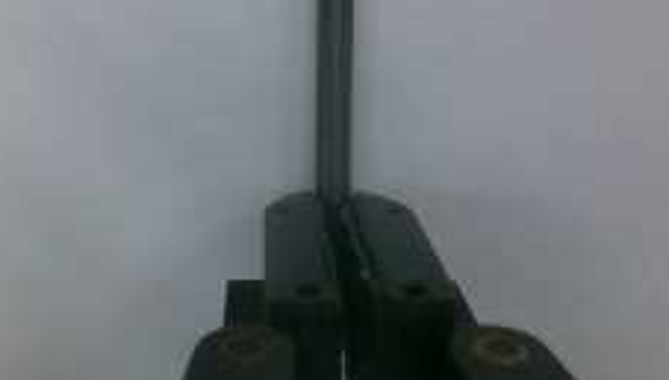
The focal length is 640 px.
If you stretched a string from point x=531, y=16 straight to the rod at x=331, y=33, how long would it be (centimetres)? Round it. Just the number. 3
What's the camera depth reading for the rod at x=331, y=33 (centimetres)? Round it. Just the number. 11
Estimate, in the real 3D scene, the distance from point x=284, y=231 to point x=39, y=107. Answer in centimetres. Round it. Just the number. 6
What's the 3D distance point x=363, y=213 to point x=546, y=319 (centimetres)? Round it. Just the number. 5
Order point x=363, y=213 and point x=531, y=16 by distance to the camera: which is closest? point x=363, y=213
